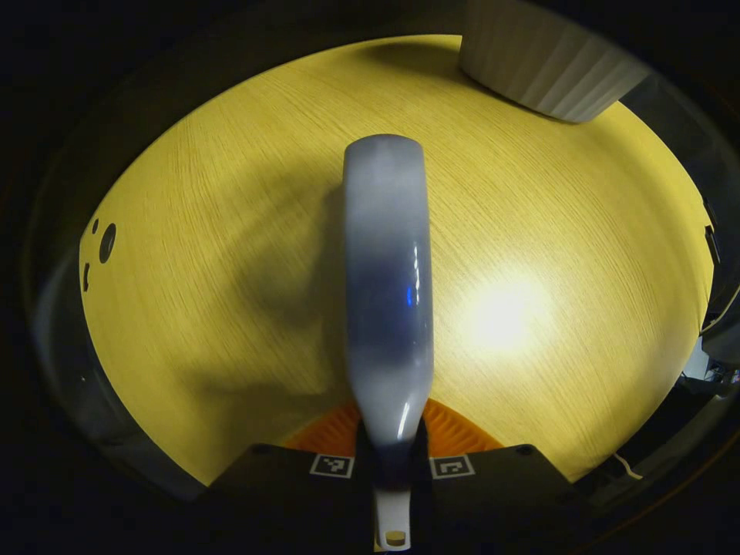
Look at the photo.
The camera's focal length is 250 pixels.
the broom @ (386,270) camera distance:
9.4 cm
d(the broom @ (386,270), the bare bench @ (210,231)):
13.3 cm
the bare bench @ (210,231) depth (from camera):
14.4 cm
the surface at (543,278) range from camera:
13.1 cm
